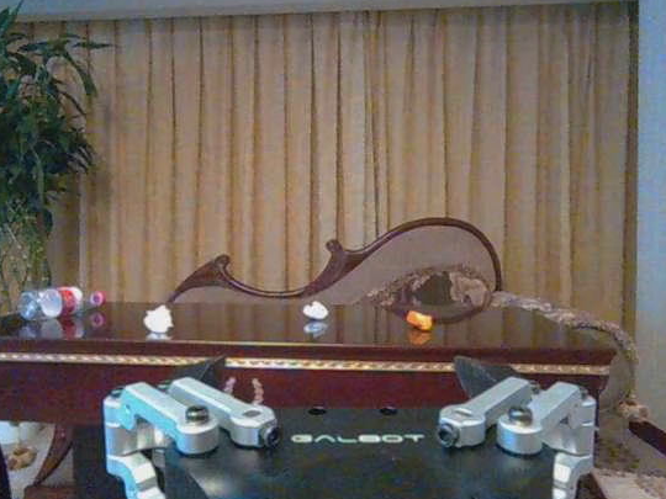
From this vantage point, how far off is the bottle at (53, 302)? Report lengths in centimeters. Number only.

99.2

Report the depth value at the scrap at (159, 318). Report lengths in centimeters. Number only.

86.6

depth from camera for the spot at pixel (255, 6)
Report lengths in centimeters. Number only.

274.6

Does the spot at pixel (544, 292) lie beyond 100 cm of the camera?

yes

